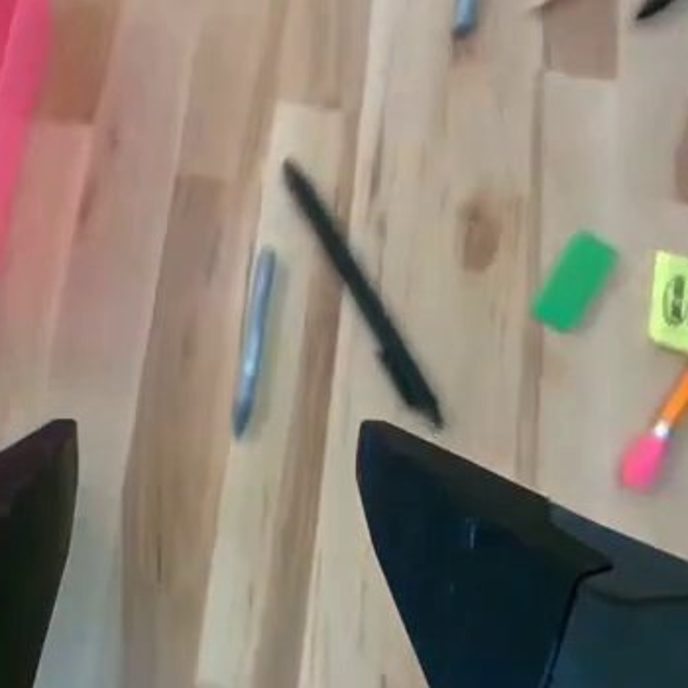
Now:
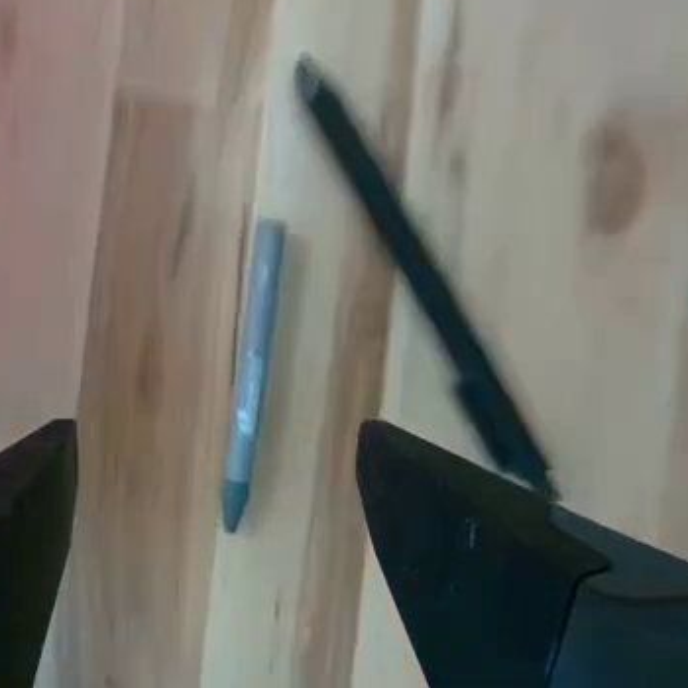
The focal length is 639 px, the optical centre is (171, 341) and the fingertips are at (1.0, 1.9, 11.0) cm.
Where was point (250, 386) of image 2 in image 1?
[252, 346]
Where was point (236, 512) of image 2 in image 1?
[242, 424]
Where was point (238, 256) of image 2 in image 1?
[246, 272]
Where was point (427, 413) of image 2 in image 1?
[363, 369]
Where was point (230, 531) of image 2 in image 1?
[238, 439]
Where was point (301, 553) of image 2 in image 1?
[284, 453]
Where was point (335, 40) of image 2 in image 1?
[307, 148]
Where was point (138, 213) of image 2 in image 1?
[186, 243]
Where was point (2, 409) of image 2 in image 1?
[97, 363]
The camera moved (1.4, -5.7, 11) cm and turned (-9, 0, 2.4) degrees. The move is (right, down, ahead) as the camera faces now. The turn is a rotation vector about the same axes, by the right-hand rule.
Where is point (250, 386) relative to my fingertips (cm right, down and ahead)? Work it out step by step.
In image 1: (252, 346)
Lens distortion: small
With the camera's turn undone = (252, 346) rotated by (9, 0, -2.4) degrees = (251, 241)
Shift in y = 241 - 386 = -145 px
Pixels from centre = 241 - 341 = -100 px
Depth = (focal length * move down - pixels from centre * move ahead) / shift = (639 * (-5.7) - (-100) * 11) / (-145) = (-3642.3 - (-1100)) / (-145) = -2542.3 / (-145) = 17.5 cm
Right of the camera = (x - centre x) * depth / focal length = (250 - 171) * 17.5 / 639 = 2.2 cm
Down from the camera = (y - centre y) * depth / focal length = (386 - 341) * 17.5 / 639 = 1.2 cm
Offset = (right, down, depth) - fingertips = (2.2, 1.2, 17.5) - (1.0, 1.9, 11.0) = (1.2, -0.7, 6.5) cm
Between the fingers? no
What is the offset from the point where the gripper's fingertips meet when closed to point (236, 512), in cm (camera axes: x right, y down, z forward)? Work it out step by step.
In image 1: (242, 424)
Lens distortion: small
With the camera's turn undone = (242, 424) rotated by (9, 0, -2.4) degrees = (243, 320)
Shift in y = 320 - 512 = -192 px
Pixels from centre = 320 - 341 = -21 px
Depth = (focal length * move down - pixels from centre * move ahead) / shift = (639 * (-5.7) - (-21) * 11) / (-192) = (-3642.3 - (-231)) / (-192) = -3411.3 / (-192) = 17.8 cm
Right of the camera = (x - centre x) * depth / focal length = (236 - 171) * 17.8 / 639 = 1.8 cm
Down from the camera = (y - centre y) * depth / focal length = (512 - 341) * 17.8 / 639 = 4.8 cm
Offset = (right, down, depth) - fingertips = (1.8, 4.8, 17.8) - (1.0, 1.9, 11.0) = (0.8, 2.9, 6.8) cm
Between the fingers? no
